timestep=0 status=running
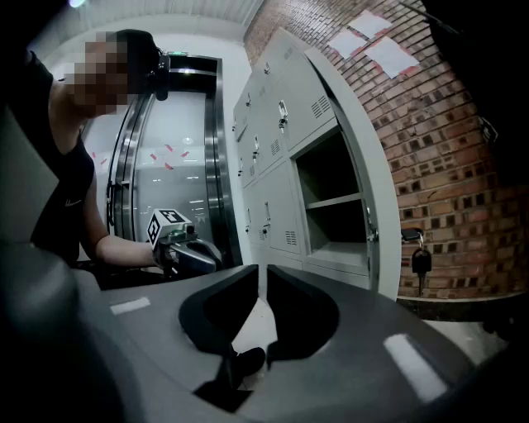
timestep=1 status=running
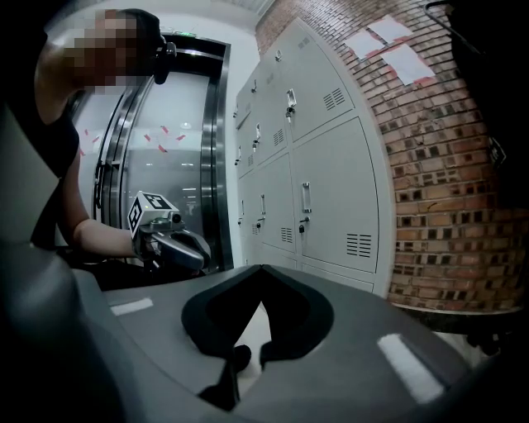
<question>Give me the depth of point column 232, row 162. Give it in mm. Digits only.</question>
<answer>941</answer>
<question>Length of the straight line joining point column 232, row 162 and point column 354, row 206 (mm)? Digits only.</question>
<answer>891</answer>
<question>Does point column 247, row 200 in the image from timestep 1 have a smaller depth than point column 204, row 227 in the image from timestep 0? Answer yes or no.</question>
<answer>Yes</answer>
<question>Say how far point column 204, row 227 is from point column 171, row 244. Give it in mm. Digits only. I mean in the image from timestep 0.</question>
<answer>891</answer>
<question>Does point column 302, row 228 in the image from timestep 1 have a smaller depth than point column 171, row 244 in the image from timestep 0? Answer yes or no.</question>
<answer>No</answer>
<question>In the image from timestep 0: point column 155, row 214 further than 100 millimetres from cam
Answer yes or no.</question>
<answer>Yes</answer>
